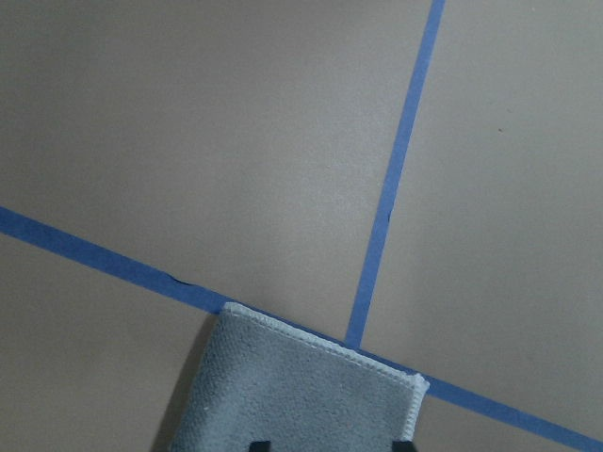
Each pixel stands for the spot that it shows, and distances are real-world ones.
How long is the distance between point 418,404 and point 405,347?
3.1 cm

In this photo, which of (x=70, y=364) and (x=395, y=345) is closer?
(x=70, y=364)

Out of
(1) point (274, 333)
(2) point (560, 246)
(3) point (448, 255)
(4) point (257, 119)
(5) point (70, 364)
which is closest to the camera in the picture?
(5) point (70, 364)

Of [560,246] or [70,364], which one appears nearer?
[70,364]

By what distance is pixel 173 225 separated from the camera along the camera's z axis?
0.749ft

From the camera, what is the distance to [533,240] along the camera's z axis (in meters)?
0.318

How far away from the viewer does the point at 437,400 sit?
0.867 ft

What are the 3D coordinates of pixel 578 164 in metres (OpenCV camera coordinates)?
(0.183, -0.048, 0.352)

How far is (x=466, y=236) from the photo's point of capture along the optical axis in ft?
0.975

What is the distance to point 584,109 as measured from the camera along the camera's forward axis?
1.203 ft

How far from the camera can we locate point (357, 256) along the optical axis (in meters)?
0.264

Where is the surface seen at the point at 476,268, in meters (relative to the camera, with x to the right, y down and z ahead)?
(0.087, 0.027, 0.294)

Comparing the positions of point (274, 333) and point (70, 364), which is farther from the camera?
point (274, 333)

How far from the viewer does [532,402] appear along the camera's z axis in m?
0.290

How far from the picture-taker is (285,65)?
270 millimetres

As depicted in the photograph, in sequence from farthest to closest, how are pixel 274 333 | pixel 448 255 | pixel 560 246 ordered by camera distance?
1. pixel 560 246
2. pixel 448 255
3. pixel 274 333

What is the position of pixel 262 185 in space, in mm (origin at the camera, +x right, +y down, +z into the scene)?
(-42, -23, 250)

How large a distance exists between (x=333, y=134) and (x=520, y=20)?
0.201m

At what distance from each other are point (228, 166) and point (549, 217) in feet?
0.745

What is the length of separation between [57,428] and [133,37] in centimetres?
19.0

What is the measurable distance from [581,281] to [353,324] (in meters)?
0.182

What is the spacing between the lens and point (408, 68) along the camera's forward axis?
1.001ft

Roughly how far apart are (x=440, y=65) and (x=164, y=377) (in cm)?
25.8
